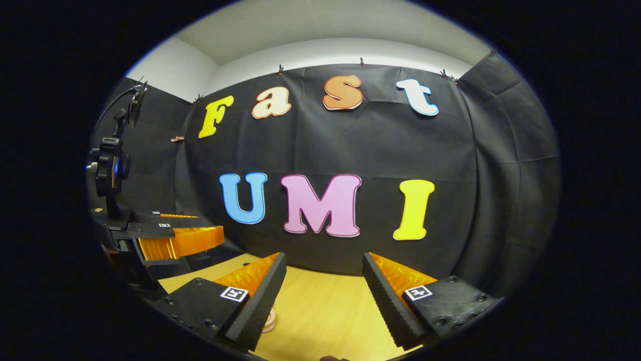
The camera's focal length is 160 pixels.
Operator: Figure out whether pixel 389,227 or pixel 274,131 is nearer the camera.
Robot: Pixel 389,227
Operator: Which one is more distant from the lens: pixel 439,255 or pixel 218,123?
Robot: Pixel 218,123
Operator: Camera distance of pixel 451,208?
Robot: About 54.4 cm
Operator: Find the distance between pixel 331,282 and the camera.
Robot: About 66.6 cm
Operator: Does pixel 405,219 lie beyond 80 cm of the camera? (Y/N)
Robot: N
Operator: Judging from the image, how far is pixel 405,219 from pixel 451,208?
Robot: About 25.0 cm
